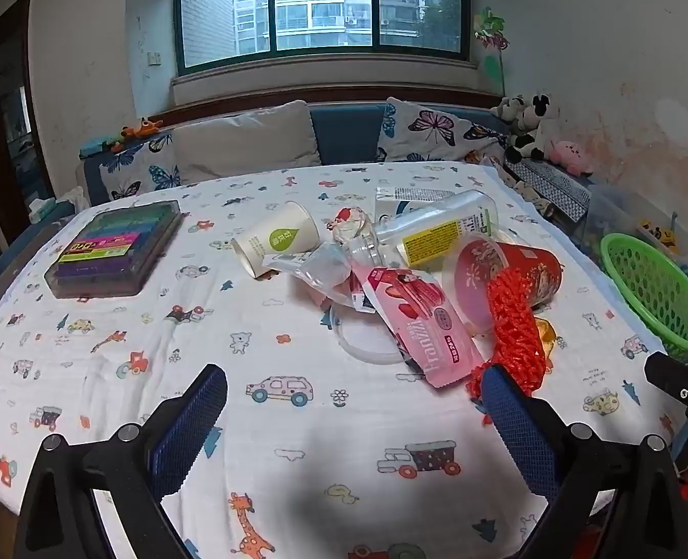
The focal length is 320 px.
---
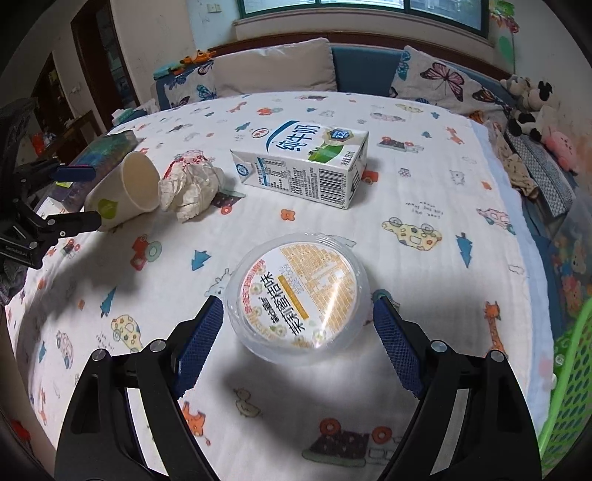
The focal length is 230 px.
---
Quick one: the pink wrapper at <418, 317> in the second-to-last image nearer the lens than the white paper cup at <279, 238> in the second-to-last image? Yes
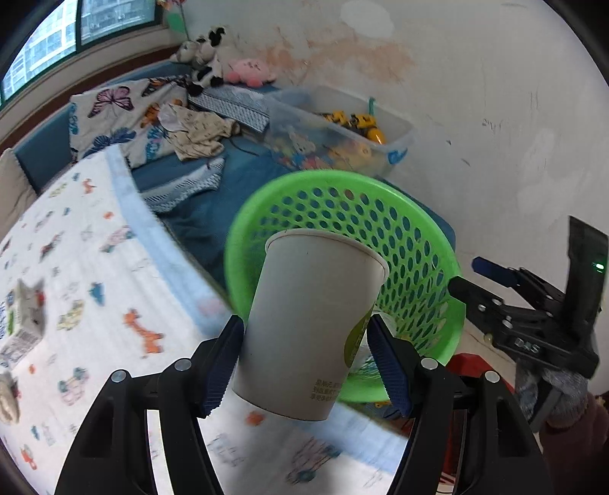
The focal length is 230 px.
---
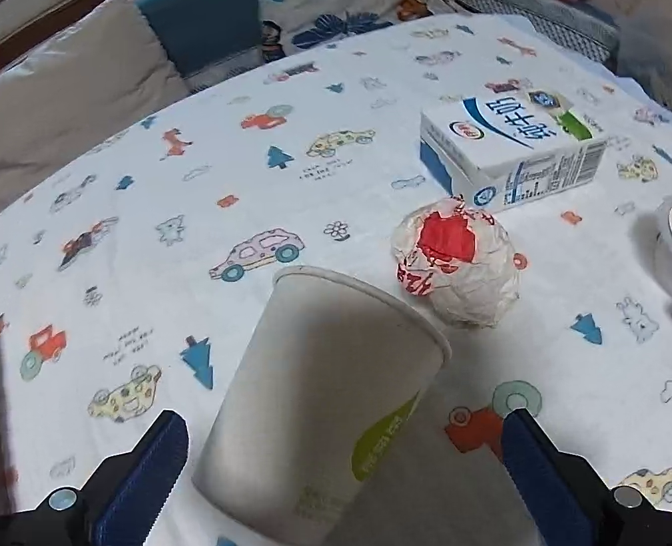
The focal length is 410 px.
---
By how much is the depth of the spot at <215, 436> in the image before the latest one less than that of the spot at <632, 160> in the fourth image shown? 12.2 centimeters
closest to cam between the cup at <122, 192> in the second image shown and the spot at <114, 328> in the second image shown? The spot at <114, 328> in the second image shown
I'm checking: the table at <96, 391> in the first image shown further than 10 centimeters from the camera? Yes
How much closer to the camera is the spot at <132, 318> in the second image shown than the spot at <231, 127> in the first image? 96.0 centimeters
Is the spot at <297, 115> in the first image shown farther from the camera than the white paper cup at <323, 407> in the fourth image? Yes
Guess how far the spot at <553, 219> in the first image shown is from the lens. Roughly 107.9 centimeters
